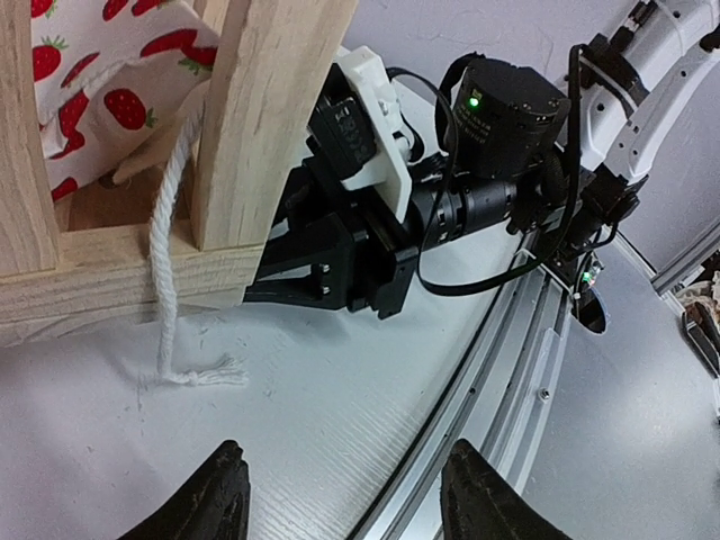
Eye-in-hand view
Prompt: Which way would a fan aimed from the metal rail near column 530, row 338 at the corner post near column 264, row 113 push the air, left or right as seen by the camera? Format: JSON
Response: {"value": "left"}

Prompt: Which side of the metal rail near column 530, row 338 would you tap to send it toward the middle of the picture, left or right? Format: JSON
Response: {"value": "right"}

